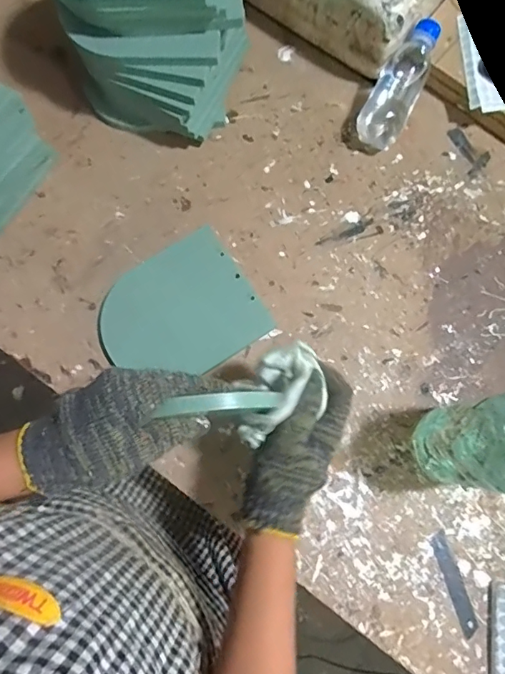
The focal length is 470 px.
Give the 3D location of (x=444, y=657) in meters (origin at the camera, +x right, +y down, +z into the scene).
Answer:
(0.190, 0.317, 0.464)

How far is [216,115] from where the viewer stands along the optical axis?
576 mm

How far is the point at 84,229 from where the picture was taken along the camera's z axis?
22.18 inches

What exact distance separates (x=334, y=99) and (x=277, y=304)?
0.922 feet

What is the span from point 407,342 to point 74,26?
0.486 m

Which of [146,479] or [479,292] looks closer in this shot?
[479,292]

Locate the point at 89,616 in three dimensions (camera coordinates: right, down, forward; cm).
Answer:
(-8.5, 14.6, 24.6)

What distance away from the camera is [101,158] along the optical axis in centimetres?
59.1

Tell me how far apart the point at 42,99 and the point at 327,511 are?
612 mm

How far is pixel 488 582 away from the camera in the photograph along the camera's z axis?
0.481 metres

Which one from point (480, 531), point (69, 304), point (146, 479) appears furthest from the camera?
point (146, 479)

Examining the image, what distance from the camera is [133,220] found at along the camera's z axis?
566 millimetres

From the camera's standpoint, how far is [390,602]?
1.553 feet

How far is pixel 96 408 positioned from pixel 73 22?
401 millimetres

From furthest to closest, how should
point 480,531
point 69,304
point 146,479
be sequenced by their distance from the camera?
1. point 146,479
2. point 69,304
3. point 480,531

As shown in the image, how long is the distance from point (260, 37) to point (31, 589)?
65.6 cm

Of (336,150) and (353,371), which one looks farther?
(336,150)

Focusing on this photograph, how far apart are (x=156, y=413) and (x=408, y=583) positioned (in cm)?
32.9

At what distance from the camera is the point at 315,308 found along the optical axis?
0.544m

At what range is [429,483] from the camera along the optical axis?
0.501m

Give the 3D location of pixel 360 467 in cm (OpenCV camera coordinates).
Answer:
(11.6, 14.0, 50.4)

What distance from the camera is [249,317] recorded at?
534 mm
